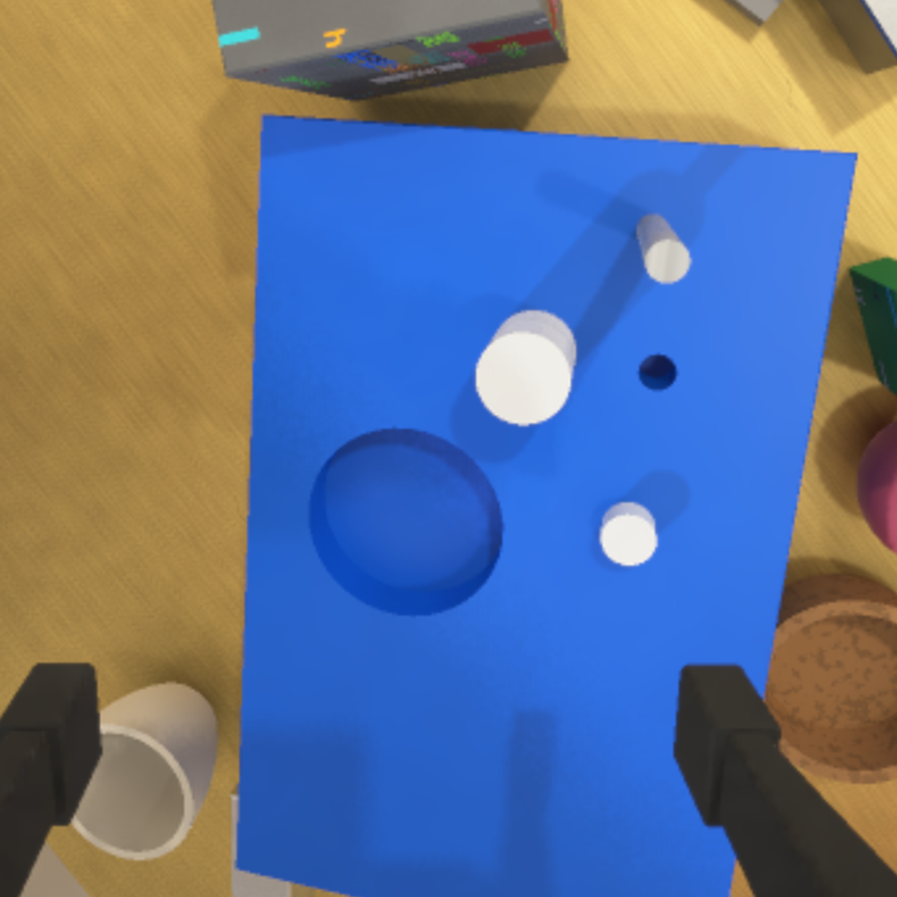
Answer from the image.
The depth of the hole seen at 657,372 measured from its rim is 14 millimetres.
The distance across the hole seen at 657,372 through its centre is 8 millimetres.
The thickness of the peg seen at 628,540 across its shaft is 12 millimetres.
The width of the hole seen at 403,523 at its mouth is 50 millimetres.
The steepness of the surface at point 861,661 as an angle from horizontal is 0 deg.
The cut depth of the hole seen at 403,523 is 14 millimetres.
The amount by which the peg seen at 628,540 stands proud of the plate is 8 millimetres.
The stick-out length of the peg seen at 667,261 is 65 millimetres.
